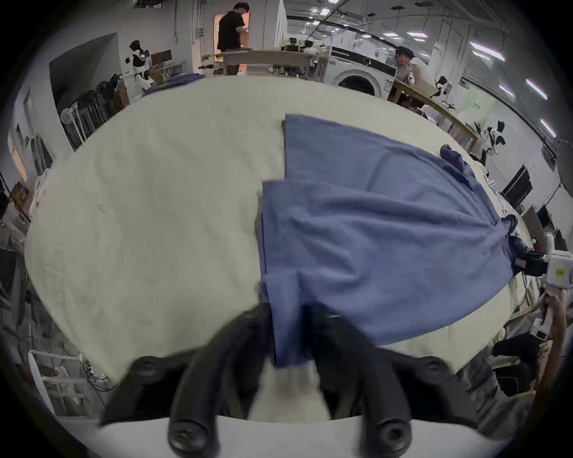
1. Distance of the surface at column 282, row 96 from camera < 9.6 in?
No.
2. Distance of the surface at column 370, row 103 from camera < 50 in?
Yes.
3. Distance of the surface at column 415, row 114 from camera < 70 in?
Yes.
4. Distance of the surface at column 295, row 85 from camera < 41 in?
Yes.
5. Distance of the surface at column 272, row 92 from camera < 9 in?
No.
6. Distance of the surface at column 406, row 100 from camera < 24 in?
No.
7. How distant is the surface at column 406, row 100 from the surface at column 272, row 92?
About 85.5 in.
